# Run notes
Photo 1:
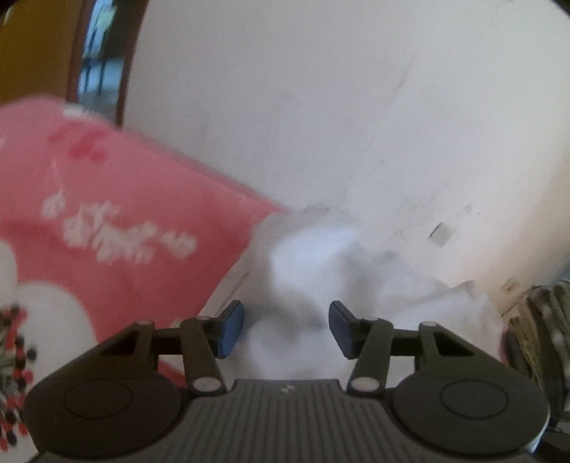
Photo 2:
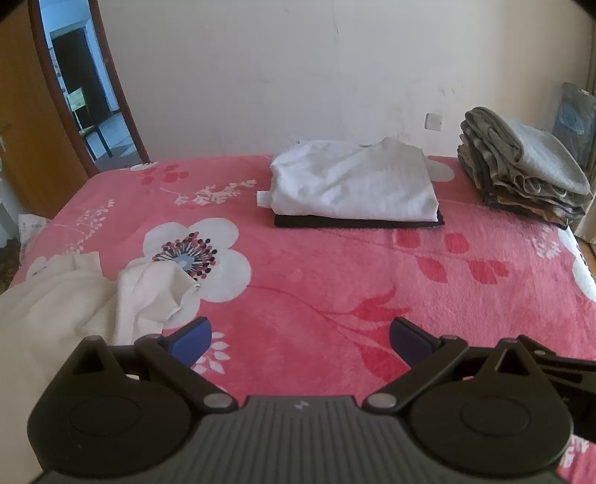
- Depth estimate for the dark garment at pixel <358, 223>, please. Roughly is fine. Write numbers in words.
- Forty-six centimetres.
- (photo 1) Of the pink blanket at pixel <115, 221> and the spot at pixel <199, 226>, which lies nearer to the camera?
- The pink blanket at pixel <115, 221>.
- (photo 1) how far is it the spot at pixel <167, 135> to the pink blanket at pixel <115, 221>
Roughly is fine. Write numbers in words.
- One hundred one centimetres.
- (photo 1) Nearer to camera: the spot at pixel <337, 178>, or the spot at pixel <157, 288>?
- The spot at pixel <157, 288>.
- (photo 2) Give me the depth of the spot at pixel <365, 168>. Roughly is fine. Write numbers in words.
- Forty-nine centimetres.
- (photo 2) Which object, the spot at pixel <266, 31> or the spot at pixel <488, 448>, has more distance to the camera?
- The spot at pixel <266, 31>.
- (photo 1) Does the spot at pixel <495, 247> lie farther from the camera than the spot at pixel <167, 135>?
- Nope.
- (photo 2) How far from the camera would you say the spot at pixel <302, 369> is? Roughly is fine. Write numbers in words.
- Thirty-two centimetres.
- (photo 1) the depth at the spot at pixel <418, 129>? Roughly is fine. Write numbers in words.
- Eighty-two centimetres.
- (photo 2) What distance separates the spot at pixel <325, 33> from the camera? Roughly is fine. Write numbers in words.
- Ninety centimetres.
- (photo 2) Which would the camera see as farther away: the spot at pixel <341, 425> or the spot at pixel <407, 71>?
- The spot at pixel <407, 71>.
